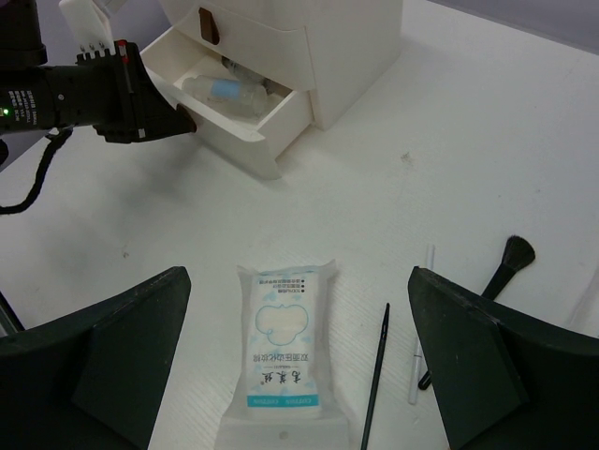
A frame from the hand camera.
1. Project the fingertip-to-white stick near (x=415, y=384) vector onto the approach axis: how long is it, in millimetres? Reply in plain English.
24 millimetres more.
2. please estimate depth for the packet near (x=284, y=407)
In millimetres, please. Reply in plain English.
Approximately 308 millimetres.
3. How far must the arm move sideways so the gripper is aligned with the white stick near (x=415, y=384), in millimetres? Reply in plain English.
105 millimetres right, approximately.
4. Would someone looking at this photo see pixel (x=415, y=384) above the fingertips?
No.
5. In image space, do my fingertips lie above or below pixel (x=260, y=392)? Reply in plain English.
The fingertips appear above pixel (x=260, y=392) in the 2D image.
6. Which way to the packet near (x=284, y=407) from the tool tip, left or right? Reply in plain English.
Left, no doubt.
